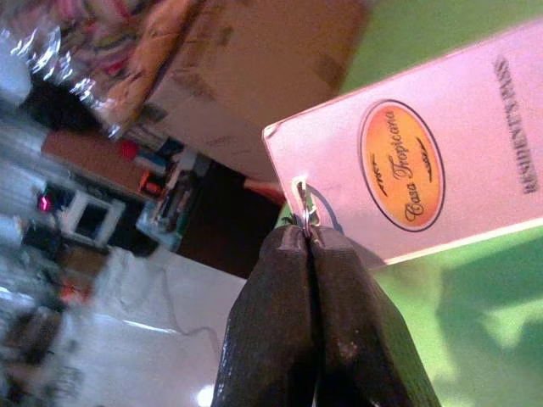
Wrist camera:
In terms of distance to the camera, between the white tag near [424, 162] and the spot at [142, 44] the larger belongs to the spot at [142, 44].
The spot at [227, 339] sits 6.4 cm from the camera.
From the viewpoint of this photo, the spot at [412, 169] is 10.5 cm away.
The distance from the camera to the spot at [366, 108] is 10.6 cm.
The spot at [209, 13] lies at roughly 48.0 cm from the camera.
